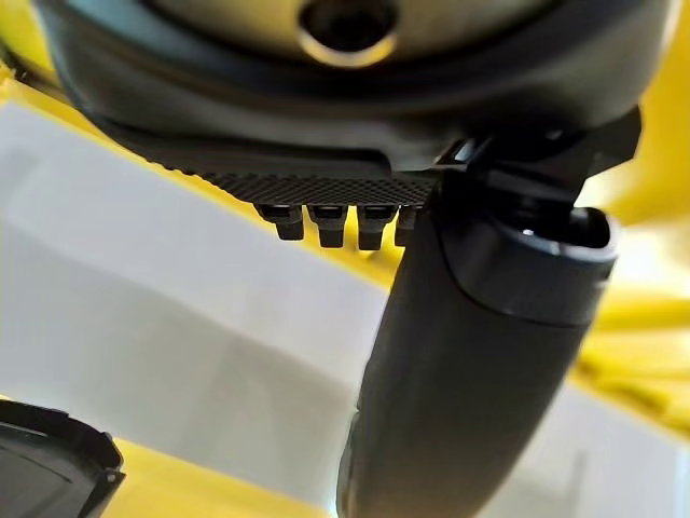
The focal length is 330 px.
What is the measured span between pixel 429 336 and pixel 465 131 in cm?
3.7

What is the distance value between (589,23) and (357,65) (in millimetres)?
29

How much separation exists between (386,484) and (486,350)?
44 millimetres

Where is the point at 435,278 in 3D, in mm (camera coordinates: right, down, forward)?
(14, 1, 61)

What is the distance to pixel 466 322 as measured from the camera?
0.060 metres

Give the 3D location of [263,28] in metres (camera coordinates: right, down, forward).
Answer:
(-0.013, -0.032, 0.043)

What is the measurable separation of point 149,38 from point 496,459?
3.76 inches

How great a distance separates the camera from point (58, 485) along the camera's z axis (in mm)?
95

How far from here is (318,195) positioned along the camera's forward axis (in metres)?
0.086

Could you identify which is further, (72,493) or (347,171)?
(72,493)

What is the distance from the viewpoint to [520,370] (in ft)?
0.203

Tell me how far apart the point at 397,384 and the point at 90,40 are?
76mm

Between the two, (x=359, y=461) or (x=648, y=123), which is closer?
(x=359, y=461)

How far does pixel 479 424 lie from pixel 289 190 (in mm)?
70

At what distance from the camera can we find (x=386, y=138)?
5.3 cm

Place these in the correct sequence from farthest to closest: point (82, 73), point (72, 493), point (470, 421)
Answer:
1. point (72, 493)
2. point (470, 421)
3. point (82, 73)

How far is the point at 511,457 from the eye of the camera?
71mm

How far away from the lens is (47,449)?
0.321ft

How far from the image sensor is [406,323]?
68 millimetres

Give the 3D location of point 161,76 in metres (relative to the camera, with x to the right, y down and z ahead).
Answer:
(-0.028, -0.028, 0.046)

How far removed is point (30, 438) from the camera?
9.6cm

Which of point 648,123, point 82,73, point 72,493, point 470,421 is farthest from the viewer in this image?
point 648,123
